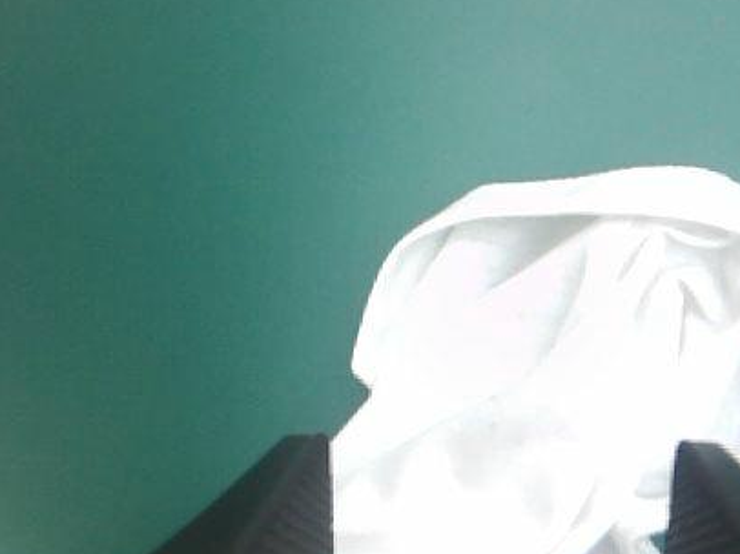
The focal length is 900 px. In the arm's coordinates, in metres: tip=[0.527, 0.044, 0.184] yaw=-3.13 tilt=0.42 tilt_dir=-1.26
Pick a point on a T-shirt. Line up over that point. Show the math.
T-shirt: pixel (584, 328)
Where the gripper would land: (545, 416)
Gap right in the image ~ 0.008 m
Gap up in the image ~ 0.021 m
Image right, in the arm's axes = (cos(yaw), sin(yaw)) = (cos(-3.13), sin(-3.13)) = (-1.000, -0.012)
Image up, in the arm's axes = (-sin(yaw), cos(yaw)) = (0.012, -1.000)
Move = gap right * image right + gap up * image up = 0.008 * (-1.000, -0.012) + 0.021 * (0.012, -1.000) = (-0.008, -0.021) m
New position = tip + move = (0.527, 0.044) + (-0.008, -0.021) = (0.519, 0.023) m
Distance to move = sqrt((-0.008)**2 + (-0.021)**2) = 0.022 m
Already lined up (within 0.02 m)? 0.022 >= 0.02, so no
